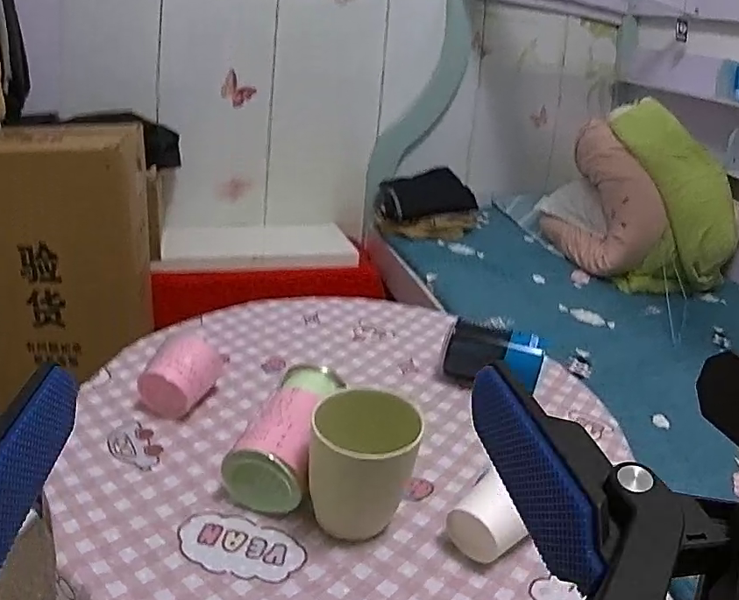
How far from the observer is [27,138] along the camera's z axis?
1.05 m

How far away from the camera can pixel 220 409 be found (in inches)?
20.61

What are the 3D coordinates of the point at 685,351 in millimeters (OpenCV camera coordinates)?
(848, 167, 1255)

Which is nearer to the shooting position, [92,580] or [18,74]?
[92,580]

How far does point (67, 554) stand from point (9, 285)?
1.00m

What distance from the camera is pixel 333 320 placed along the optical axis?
0.72m

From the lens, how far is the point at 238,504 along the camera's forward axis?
0.42 metres

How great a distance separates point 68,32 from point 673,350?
2083mm

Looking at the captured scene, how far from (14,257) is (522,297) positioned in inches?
52.38

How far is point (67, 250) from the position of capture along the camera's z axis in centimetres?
108.3

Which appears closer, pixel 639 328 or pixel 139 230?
pixel 139 230

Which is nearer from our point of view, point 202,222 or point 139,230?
point 139,230

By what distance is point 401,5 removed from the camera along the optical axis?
5.727 feet

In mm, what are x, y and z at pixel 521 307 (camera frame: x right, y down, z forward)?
(420, 28, 1453)

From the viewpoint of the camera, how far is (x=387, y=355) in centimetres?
65.4

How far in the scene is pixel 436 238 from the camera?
184.3 cm

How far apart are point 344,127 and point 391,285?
604 millimetres
